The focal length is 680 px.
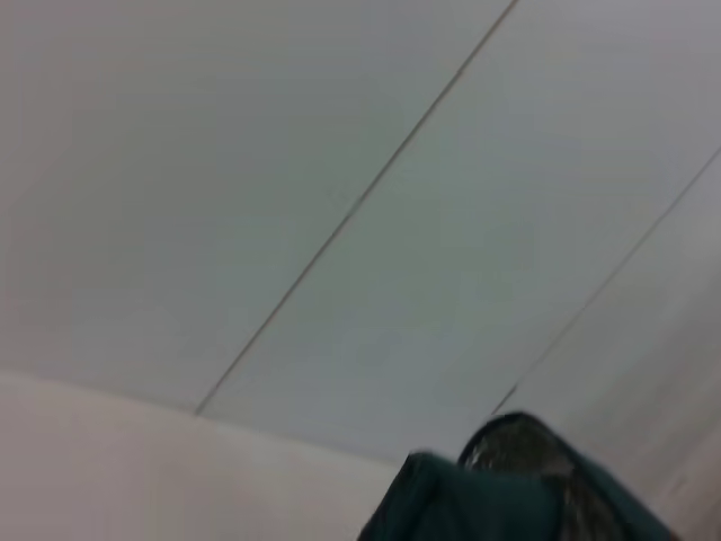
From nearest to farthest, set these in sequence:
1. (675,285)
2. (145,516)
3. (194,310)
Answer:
(145,516) < (194,310) < (675,285)

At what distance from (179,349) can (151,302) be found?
0.054 metres

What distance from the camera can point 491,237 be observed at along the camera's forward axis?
25.30 inches

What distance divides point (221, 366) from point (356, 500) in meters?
0.197

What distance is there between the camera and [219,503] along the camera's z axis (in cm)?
49.3

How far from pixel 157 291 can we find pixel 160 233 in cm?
4.7

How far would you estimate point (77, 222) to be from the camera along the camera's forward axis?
0.426 metres

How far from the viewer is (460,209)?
0.599 meters

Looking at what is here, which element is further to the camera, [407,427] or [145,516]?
[407,427]

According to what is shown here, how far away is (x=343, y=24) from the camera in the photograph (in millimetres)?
445

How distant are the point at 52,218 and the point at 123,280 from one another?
0.066 metres

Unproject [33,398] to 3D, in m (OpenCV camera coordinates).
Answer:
(-0.209, 0.081, 0.453)

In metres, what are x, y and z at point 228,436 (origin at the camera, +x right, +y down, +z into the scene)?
(-0.106, 0.138, 0.582)

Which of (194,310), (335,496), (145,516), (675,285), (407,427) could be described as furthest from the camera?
(675,285)

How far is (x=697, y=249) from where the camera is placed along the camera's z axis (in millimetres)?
868

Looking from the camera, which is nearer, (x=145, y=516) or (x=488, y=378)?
(x=145, y=516)

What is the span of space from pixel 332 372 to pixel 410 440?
0.595 ft

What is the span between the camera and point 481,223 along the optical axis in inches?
24.59

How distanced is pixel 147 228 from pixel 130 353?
4.11 inches

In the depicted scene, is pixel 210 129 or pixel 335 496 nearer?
pixel 210 129

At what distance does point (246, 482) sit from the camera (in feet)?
1.771

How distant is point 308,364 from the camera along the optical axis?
1.996 ft

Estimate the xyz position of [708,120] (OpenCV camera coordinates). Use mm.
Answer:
(369, -161, 722)
